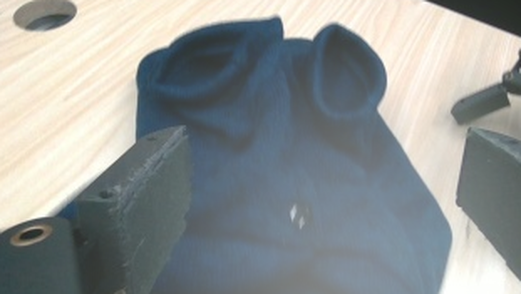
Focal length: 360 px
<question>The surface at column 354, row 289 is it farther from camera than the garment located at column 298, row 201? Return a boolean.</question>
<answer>False</answer>
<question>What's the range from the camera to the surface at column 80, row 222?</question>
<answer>~6.8 cm.</answer>
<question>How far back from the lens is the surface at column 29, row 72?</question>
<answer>~29.1 cm.</answer>
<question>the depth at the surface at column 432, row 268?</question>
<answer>~19.8 cm.</answer>
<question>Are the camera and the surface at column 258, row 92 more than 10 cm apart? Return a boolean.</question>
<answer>True</answer>
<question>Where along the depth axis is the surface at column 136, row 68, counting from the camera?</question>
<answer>~29.8 cm.</answer>
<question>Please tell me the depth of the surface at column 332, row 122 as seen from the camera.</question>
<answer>~22.4 cm.</answer>
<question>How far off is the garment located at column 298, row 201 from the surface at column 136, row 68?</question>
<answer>~17.9 cm.</answer>
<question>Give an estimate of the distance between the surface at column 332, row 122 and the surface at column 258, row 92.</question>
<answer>~5.3 cm.</answer>
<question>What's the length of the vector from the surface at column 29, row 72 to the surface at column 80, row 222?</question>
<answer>~27.5 cm.</answer>
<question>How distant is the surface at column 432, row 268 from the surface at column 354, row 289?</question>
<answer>~5.8 cm.</answer>
